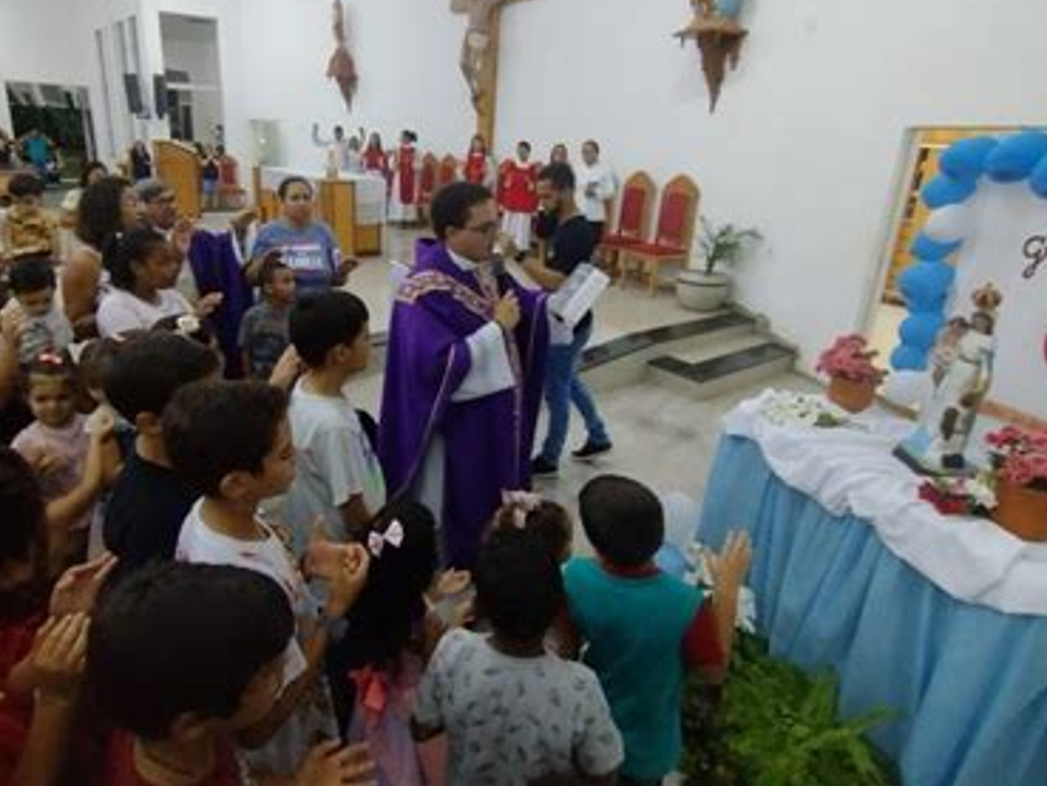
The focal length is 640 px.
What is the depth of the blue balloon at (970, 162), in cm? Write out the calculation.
Edge pixels: (980, 135), (961, 182)
True size ≈ 18.1 cm
Size in pixels = √((980 − 961)² + (182 − 135)²) = 51 px
Depth = focal length × true size ÷ size in pixels = 640 × 18.1 ÷ 51 = 227.1 cm
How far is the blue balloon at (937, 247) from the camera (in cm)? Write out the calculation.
Edge pixels: (913, 241), (955, 251)
True size ≈ 16.9 cm
Size in pixels = √((955 − 913)² + (251 − 241)²) = 43 px
Depth = focal length × true size ÷ size in pixels = 640 × 16.9 ÷ 43 = 251.5 cm
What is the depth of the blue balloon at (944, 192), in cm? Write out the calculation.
Edge pixels: (921, 190), (975, 190)
True size ≈ 20.1 cm
Size in pixels = 975 − 921 = 54 px
Depth = focal length × true size ÷ size in pixels = 640 × 20.1 ÷ 54 = 238.2 cm
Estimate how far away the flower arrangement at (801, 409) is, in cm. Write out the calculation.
Edge pixels: (760, 405), (851, 413)
True size ≈ 30.0 cm
Size in pixels = √((851 − 760)² + (413 − 405)²) = 91 px
Depth = focal length × true size ÷ size in pixels = 640 × 30.0 ÷ 91 = 211.0 cm
